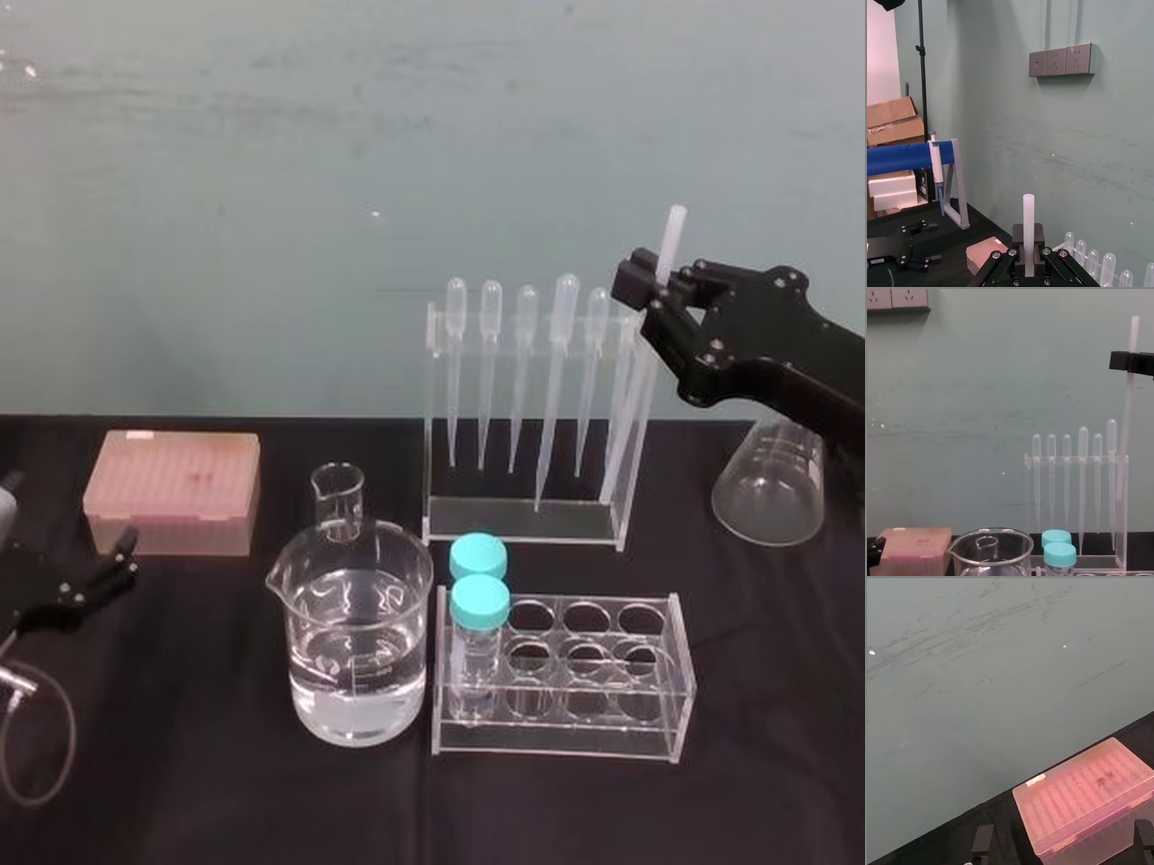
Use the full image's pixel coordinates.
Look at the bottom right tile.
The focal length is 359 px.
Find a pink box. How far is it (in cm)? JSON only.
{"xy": [1086, 799], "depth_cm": 30.5}
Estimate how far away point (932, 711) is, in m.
0.628
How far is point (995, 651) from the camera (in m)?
0.632
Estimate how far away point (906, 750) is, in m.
0.636
